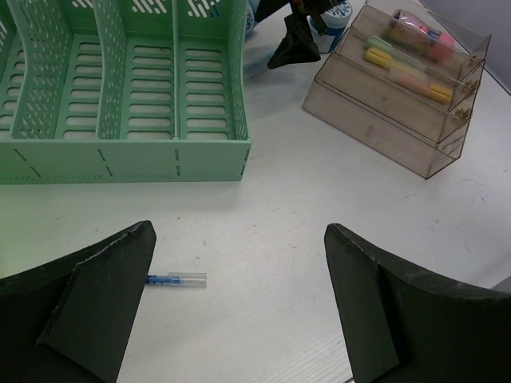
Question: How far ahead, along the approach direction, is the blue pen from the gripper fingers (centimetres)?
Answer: Approx. 6.9 cm.

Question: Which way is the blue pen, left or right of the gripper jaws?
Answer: For the blue pen, it's left.

